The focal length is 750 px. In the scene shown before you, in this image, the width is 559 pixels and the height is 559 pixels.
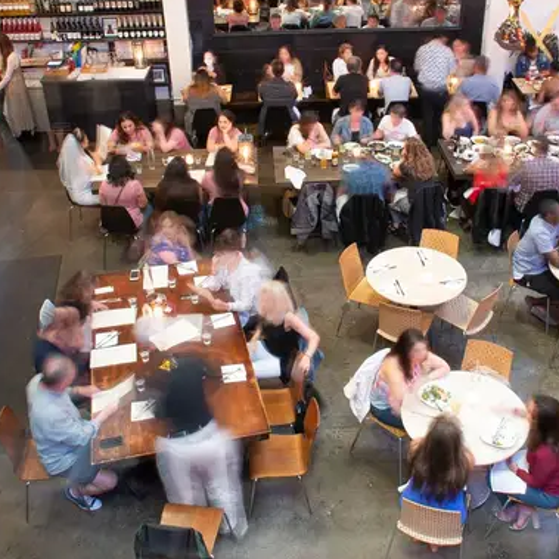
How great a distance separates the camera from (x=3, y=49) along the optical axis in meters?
9.87

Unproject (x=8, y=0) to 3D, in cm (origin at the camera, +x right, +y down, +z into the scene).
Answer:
(-371, -382, 1012)

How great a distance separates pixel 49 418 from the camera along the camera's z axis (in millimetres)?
4448

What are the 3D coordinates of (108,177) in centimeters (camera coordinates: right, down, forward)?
(-154, -93, 680)

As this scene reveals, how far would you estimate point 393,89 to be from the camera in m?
8.64

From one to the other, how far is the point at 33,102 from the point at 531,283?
721cm

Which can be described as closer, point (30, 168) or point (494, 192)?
point (494, 192)

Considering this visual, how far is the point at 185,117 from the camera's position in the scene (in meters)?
10.3

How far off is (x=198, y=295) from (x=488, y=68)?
700 centimetres

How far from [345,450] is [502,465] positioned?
118 centimetres

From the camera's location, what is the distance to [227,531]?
478 centimetres

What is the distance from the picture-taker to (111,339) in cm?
519

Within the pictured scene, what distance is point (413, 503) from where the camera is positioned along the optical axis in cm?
417

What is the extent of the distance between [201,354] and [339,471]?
1.22 meters

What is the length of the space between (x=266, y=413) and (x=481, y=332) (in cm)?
233

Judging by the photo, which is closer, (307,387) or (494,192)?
(307,387)

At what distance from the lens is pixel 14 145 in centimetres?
1007

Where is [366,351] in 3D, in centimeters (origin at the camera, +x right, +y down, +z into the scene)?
(71, 57, 612)

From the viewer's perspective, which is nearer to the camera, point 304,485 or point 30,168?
point 304,485

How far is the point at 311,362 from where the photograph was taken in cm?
520

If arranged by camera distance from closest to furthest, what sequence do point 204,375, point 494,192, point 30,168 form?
point 204,375, point 494,192, point 30,168

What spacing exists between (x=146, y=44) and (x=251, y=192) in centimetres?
394

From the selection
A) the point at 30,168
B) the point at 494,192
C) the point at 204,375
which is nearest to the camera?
the point at 204,375
